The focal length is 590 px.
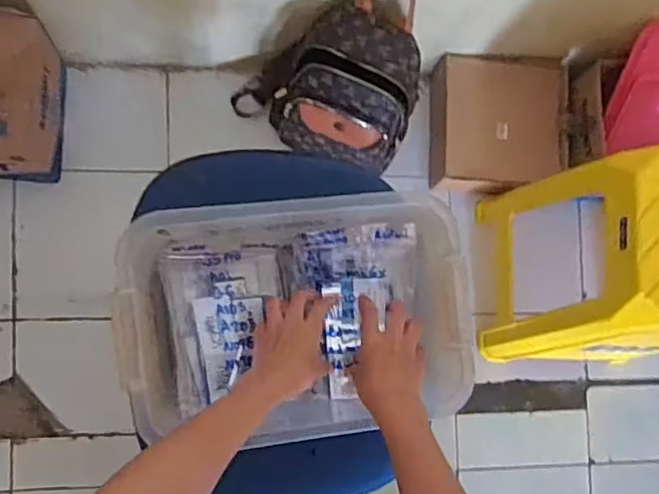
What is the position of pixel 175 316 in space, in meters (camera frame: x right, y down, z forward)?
(-0.166, 0.077, 0.623)

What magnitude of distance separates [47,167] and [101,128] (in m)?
0.172

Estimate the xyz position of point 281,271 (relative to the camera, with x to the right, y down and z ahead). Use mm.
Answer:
(-57, 31, 685)

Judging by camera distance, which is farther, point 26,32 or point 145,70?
point 145,70

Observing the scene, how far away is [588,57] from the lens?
1220 mm

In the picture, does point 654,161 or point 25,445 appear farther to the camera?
point 25,445

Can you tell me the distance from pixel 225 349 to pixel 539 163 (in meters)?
0.891

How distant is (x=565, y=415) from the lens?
125.0 cm

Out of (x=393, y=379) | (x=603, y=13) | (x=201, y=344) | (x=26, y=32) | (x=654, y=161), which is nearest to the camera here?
(x=393, y=379)

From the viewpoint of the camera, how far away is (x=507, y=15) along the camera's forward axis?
3.638ft

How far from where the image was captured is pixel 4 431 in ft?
3.443

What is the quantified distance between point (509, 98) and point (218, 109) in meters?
0.585

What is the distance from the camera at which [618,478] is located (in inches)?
48.78

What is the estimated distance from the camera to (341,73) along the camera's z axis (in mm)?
1032

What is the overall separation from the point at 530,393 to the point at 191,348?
885 millimetres

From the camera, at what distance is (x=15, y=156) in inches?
41.11

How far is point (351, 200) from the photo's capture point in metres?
0.591

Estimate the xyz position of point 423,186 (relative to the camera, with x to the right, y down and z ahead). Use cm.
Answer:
(20.0, -12.0, 131.2)

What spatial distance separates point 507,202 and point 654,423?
0.634m

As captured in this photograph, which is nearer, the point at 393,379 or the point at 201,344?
the point at 393,379

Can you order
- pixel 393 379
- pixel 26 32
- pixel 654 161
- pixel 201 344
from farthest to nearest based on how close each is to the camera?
pixel 26 32 → pixel 654 161 → pixel 201 344 → pixel 393 379

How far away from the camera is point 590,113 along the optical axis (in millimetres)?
1235

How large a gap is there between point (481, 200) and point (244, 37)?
56.7 centimetres
